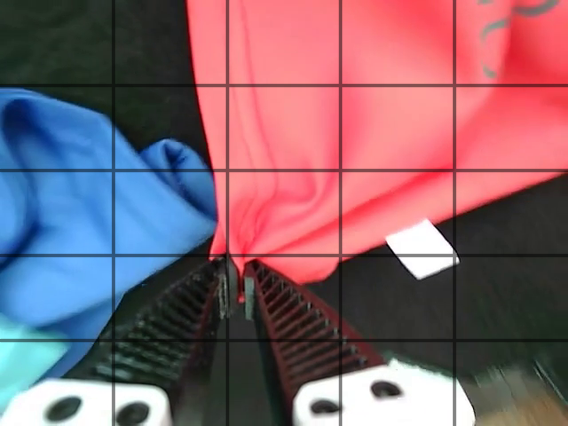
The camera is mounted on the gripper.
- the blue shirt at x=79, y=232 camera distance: 6.2 inches.
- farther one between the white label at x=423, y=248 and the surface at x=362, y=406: The white label at x=423, y=248.
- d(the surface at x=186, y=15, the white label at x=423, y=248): 5.3 inches.
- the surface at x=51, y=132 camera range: 6.0 inches.
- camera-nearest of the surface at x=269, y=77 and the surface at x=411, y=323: The surface at x=269, y=77.
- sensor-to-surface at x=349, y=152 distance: 5.8 inches.
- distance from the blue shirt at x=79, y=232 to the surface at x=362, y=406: 5.1 inches.
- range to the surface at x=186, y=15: 5.6 inches.
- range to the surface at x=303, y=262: 6.0 inches.
